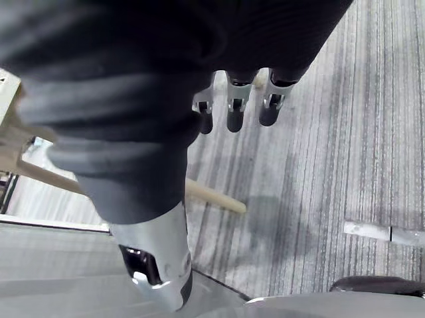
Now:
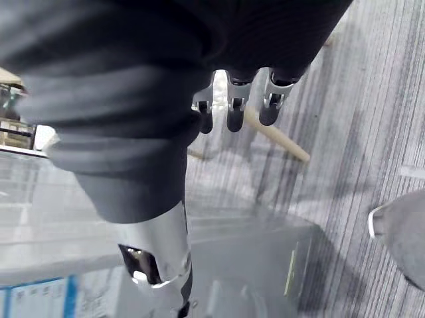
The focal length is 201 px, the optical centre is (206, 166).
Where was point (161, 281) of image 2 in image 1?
on the gripper
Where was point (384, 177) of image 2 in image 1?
[327, 235]
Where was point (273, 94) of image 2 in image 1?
on the gripper
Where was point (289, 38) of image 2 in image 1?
on the gripper
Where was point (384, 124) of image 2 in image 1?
[318, 168]
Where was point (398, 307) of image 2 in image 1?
out of view
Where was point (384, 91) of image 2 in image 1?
[315, 131]
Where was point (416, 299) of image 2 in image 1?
out of view
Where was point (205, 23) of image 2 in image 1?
on the gripper
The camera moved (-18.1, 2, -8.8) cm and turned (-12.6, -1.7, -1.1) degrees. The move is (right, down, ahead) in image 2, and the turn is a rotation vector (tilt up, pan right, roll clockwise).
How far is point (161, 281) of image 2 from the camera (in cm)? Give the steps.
In image 1: it moves with the camera, so can't triangulate
Estimated depth ≈ 7.4 cm
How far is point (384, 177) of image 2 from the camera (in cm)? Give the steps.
In image 1: (327, 235)
Lens distortion: small
With the camera's turn undone = (327, 235) rotated by (12.6, 1.7, 1.1) degrees = (328, 191)
Disparity in x = 328 - 384 = -56 px
Pixels from centre = 328 - 206 = 122 px
Depth = (focal length × move right - pixels from centre × move ahead) / disparity = (201 × (-18.1) - 122 × (-8.8)) / (-56) = (-3638.1 - (-1073.6)) / (-56) = -2564.5 / (-56) = 45.8 cm
